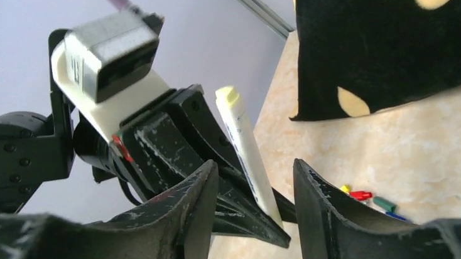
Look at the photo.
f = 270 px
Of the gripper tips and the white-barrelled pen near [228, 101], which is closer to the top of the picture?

The white-barrelled pen near [228, 101] is nearer the top of the picture than the gripper tips.

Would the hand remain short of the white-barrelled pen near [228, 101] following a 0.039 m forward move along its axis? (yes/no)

no

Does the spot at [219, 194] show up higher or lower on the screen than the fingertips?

In the photo, the spot at [219, 194] appears lower than the fingertips.

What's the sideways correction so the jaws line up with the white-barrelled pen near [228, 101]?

Roughly 13 mm to the left.

